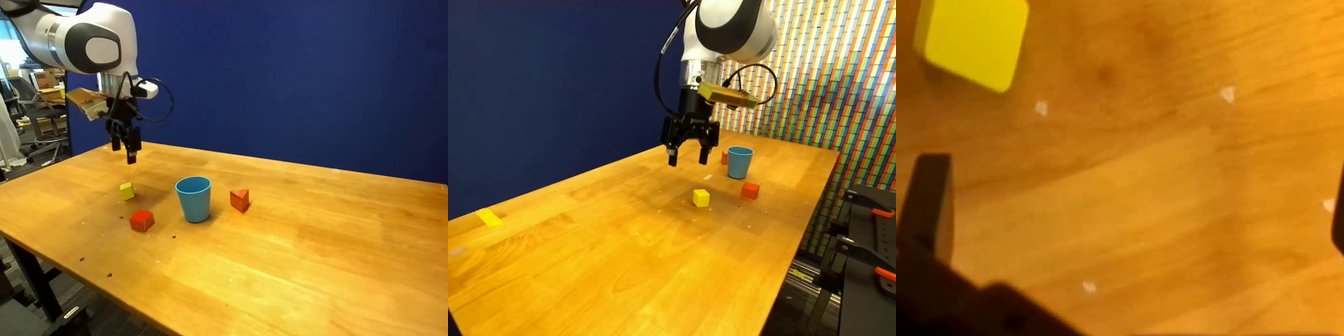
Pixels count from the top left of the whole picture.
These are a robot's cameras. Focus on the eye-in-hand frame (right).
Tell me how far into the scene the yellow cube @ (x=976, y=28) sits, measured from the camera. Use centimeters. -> The yellow cube @ (x=976, y=28) sits about 20 cm away.
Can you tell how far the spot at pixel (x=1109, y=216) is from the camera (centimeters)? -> I'd estimate 27 cm.
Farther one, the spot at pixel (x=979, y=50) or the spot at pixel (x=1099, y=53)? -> I think the spot at pixel (x=1099, y=53).
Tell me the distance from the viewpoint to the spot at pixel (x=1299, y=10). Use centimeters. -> It's about 26 cm away.
